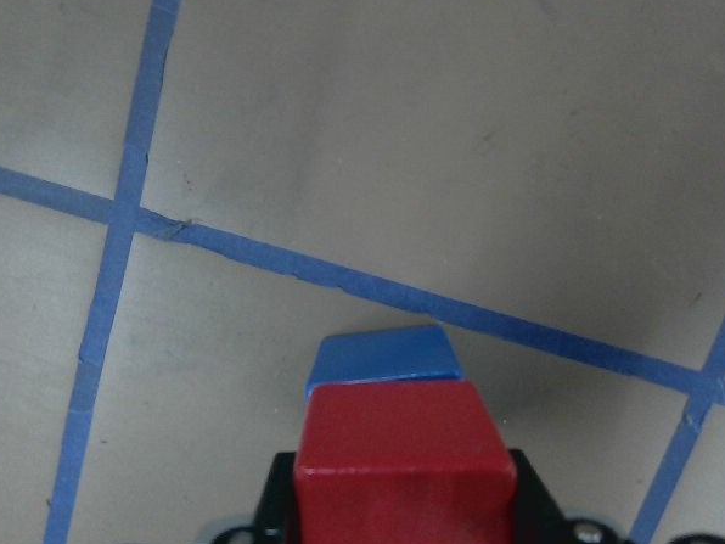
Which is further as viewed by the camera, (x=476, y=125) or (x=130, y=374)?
(x=130, y=374)

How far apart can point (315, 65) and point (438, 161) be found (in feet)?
0.183

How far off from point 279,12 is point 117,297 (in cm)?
12.3

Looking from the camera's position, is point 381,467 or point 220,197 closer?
point 381,467

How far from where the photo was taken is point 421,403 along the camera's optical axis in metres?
0.151

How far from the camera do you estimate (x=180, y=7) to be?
200 millimetres

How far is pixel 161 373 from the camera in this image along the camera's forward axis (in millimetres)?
225

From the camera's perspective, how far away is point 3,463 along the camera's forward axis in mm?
234

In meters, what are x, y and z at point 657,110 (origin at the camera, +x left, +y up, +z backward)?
(-0.105, 0.058, -0.203)

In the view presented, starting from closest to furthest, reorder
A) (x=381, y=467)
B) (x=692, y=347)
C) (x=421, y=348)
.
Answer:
1. (x=381, y=467)
2. (x=421, y=348)
3. (x=692, y=347)

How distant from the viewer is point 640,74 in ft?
0.658

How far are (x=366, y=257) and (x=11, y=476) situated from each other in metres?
0.177

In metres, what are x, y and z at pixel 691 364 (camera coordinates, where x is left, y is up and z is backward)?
(-0.127, -0.036, -0.220)

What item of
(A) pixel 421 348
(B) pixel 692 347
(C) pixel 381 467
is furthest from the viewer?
(B) pixel 692 347

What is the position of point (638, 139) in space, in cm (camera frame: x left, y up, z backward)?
(-9.9, 4.8, -20.5)

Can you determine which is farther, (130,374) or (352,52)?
(130,374)

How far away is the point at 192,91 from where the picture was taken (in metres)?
0.205

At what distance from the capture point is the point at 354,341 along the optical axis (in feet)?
0.694

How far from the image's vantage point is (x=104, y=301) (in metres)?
0.220

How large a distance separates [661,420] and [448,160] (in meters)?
0.133

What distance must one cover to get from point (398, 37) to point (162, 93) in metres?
0.087

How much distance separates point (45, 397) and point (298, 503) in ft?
0.497

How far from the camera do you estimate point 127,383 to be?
0.226m
